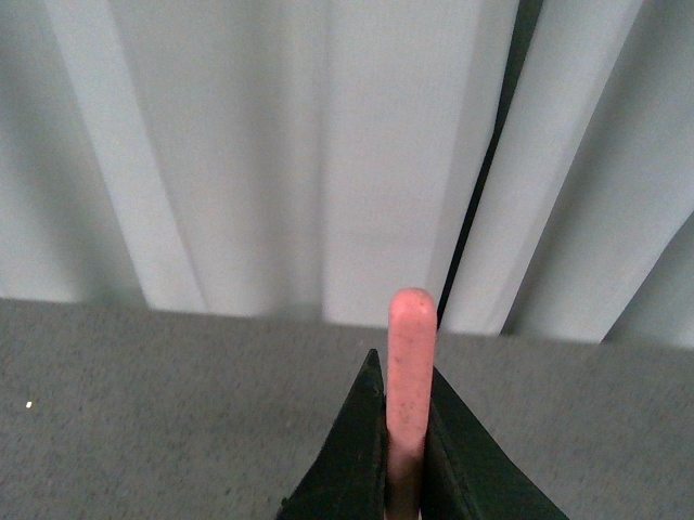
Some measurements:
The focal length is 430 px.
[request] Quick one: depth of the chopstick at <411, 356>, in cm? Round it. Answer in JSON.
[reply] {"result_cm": 7}
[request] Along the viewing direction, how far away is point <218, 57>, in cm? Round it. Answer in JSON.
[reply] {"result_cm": 28}
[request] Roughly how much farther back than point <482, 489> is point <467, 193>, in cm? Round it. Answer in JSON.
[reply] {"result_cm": 29}
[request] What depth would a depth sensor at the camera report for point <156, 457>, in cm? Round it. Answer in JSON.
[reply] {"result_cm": 33}
